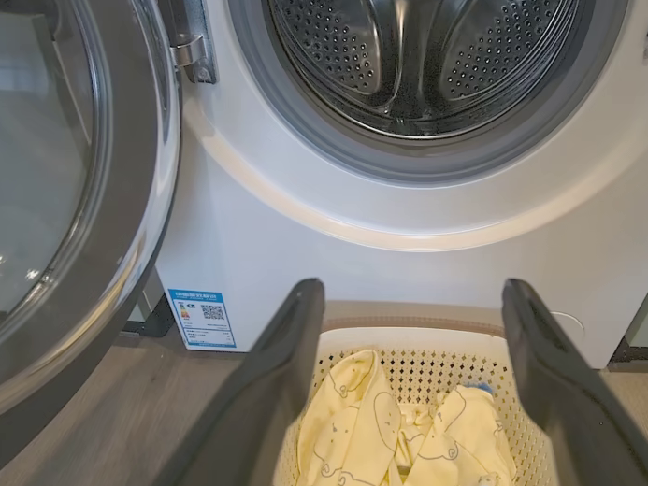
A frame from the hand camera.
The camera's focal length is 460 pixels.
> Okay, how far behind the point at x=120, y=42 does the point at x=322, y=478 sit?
Around 19.6 cm
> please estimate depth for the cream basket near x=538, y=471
Around 42.6 cm
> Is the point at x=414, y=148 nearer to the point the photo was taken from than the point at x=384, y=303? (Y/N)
Y
